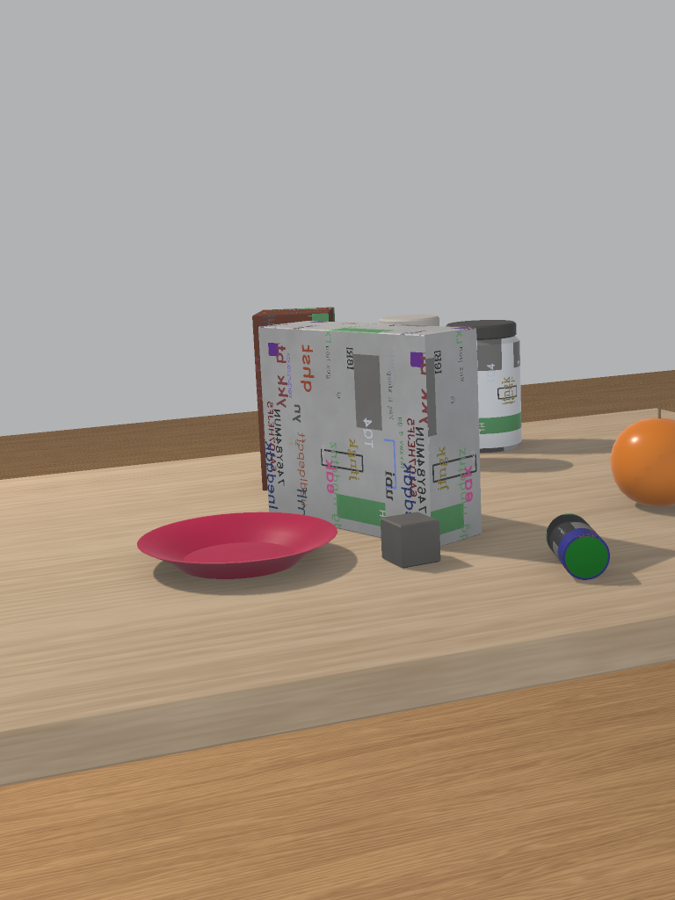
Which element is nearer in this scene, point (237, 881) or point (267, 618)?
point (267, 618)

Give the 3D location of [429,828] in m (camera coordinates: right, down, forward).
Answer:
(0.132, 0.545, 1.775)

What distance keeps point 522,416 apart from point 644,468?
4.294m

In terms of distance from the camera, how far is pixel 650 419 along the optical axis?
104.6 cm

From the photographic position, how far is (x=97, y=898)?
64.20 inches

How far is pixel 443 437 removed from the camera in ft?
3.109

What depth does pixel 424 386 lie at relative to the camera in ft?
3.051

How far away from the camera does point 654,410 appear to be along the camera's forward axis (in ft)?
5.054

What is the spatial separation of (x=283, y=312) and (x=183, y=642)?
48.2cm

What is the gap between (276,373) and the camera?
1.057 m

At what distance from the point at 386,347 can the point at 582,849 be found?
1.019 m

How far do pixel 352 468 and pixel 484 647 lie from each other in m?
0.299

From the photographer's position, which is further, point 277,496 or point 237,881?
point 237,881

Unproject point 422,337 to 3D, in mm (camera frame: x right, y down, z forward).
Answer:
(64, -85, 924)

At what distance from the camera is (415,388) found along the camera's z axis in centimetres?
93.8

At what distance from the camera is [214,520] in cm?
100.3

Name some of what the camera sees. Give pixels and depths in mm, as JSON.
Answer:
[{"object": "battery", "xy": [577, 547], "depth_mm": 851}, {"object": "plate", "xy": [237, 543], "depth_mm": 982}]

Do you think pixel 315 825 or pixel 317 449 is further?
pixel 315 825
